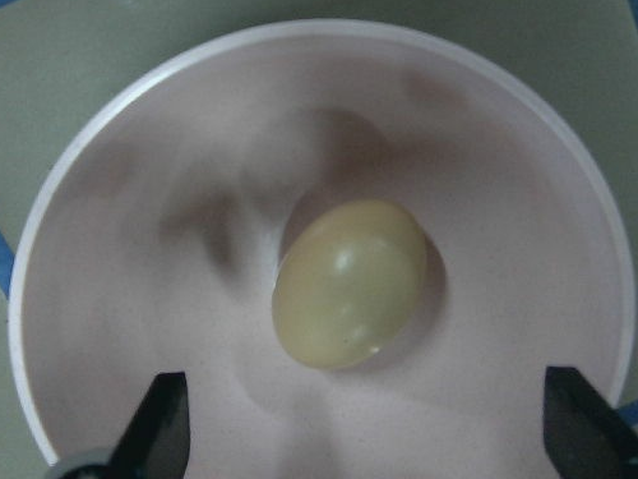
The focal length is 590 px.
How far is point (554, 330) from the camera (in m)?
0.17
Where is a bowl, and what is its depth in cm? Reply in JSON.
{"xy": [163, 222], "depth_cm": 18.7}
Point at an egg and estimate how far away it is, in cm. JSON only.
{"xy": [351, 277], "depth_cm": 17.1}
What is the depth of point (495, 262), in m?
0.19
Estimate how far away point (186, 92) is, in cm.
14.9
